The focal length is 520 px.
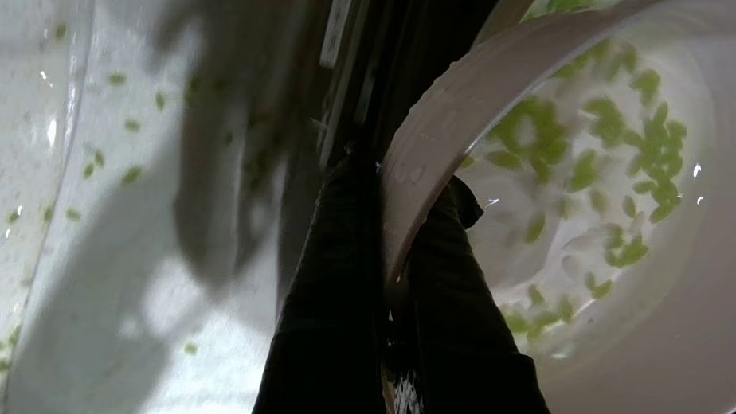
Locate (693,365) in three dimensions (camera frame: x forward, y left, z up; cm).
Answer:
(17.0, -10.3, -5.1)

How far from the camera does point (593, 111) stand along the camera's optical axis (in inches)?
6.44

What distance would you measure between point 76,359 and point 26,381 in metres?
0.033

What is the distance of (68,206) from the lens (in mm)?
297

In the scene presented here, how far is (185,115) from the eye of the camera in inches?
12.10

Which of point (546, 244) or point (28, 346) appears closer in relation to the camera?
point (546, 244)

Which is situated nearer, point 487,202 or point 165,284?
point 487,202

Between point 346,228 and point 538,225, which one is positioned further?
point 538,225

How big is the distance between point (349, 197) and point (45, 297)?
28.0cm

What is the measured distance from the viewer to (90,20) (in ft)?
0.886

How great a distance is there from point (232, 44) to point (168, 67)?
0.041 m

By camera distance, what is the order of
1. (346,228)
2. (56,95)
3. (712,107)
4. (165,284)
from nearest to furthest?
(346,228)
(712,107)
(56,95)
(165,284)

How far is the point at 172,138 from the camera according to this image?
0.309m

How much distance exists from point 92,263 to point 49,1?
0.155 metres

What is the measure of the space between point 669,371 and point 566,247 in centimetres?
5.0

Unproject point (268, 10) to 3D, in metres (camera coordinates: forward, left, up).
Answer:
(0.306, 0.061, 0.118)

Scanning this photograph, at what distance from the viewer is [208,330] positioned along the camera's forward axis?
361 millimetres

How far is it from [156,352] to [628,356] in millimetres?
297

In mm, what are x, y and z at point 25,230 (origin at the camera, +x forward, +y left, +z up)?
(291, 205, -14)

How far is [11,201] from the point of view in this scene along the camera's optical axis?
28.3 centimetres

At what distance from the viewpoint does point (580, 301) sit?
0.183 m

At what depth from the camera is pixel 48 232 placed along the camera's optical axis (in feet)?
0.973

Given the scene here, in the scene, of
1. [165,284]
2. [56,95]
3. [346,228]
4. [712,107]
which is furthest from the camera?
[165,284]
